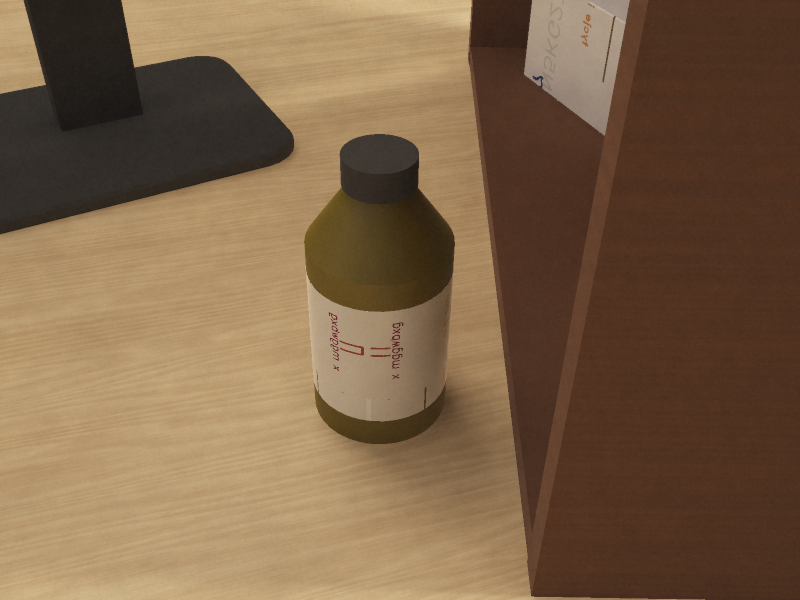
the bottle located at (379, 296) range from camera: 33.2 cm.
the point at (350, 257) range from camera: 33.0 cm.
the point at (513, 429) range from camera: 39.1 cm.
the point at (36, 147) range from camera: 56.4 cm.
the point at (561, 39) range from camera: 58.9 cm.
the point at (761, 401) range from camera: 26.0 cm.
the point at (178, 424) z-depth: 39.3 cm.
